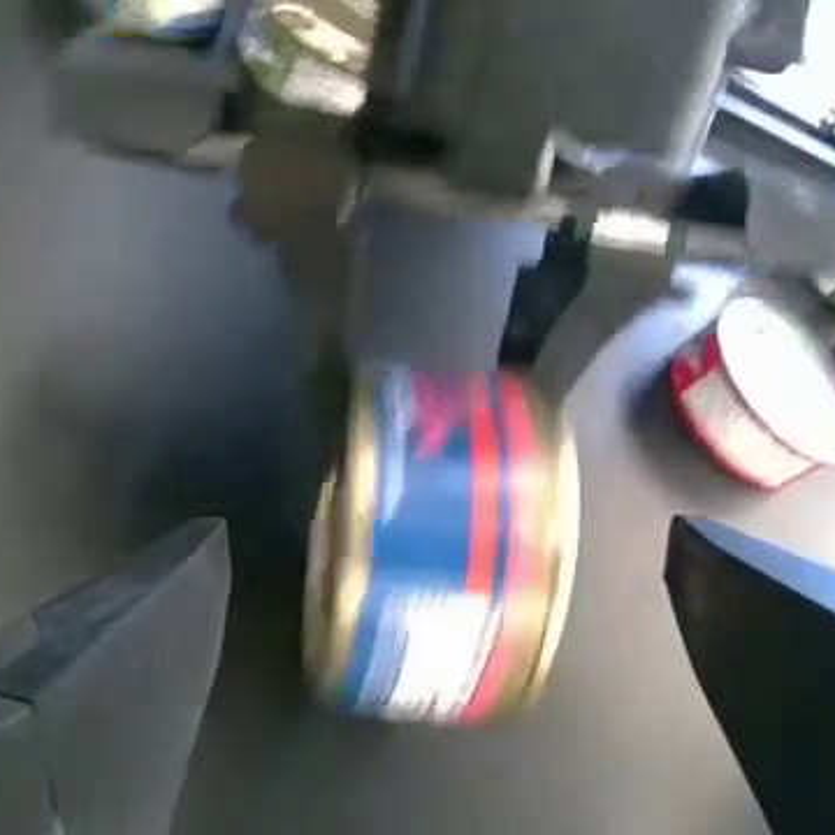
Q: Looking at this image, is the blue-and-red salmon tin seen at x=448, y=511 placed to the right or the left of the lid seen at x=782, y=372? Answer in JSON.
A: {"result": "left"}
Q: depth check: moving the lid to the blue-and-red salmon tin seen at x=448, y=511, does it go closer to the camera or farther from it? Answer in JSON.
A: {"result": "closer"}
Q: As seen in the frame, should the lid be carried up or down to reach the blue-and-red salmon tin seen at x=448, y=511? Answer in JSON.
A: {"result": "down"}
